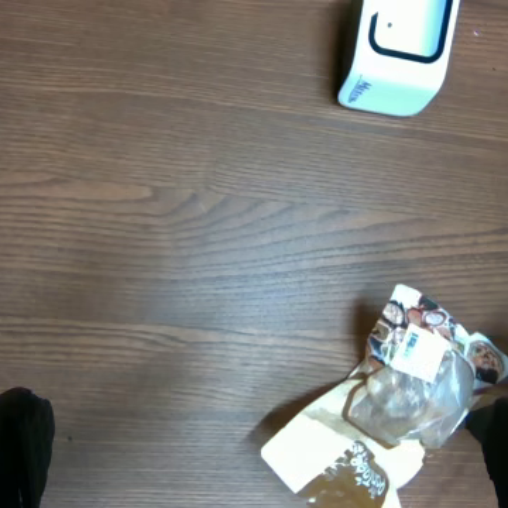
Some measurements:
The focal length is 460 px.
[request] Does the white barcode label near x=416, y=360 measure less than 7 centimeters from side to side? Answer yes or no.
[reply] yes
